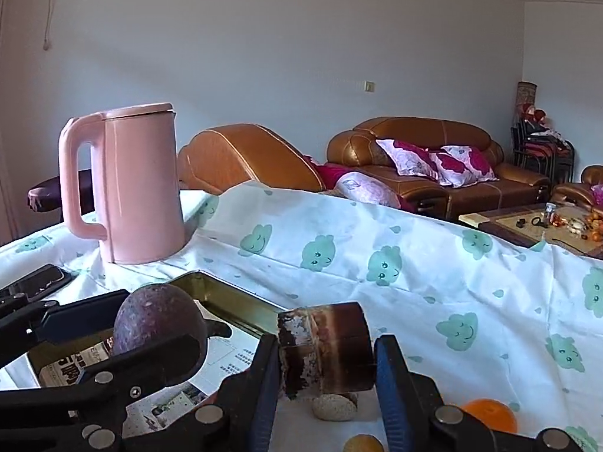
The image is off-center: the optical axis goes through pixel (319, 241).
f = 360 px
Question: What translation vector, in inches, points from the camera to the brown cane stub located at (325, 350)? Axes: x right, y down, z forward.
Answer: (0.0, 1.2, 4.4)

